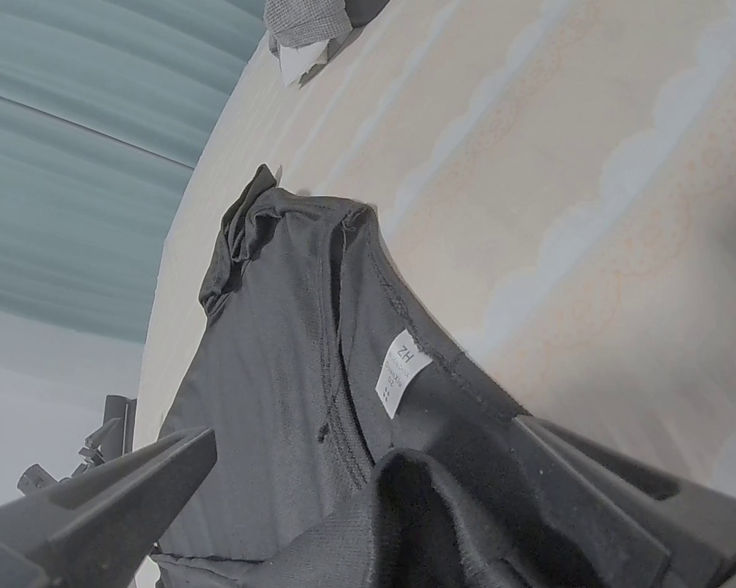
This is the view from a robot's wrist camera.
Input: whats closer to the camera the spot at pixel x=124, y=62 or the spot at pixel x=111, y=121
Return JSON.
Output: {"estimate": "spot at pixel x=124, y=62"}
Input: Work out how far the spot at pixel x=122, y=395 is from the camera's viewpoint. Answer in meters. Return JSON.
Output: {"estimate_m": 1.965}
Input: Given the spot at pixel x=425, y=393 and the spot at pixel x=206, y=503, return the one closer to the camera. Return JSON.
Output: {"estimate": "spot at pixel x=425, y=393"}
Input: Please give distance of the spot at pixel x=425, y=393 from the spot at pixel x=111, y=121. Answer in meters. Return JSON.
Output: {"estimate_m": 1.774}
Input: What's the range from the camera to the spot at pixel x=528, y=27? Answer in meters. Return JSON.
Output: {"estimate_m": 0.113}
Input: distance from camera to the spot at pixel x=197, y=333? Answer in meters. Return JSON.
Output: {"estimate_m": 0.409}
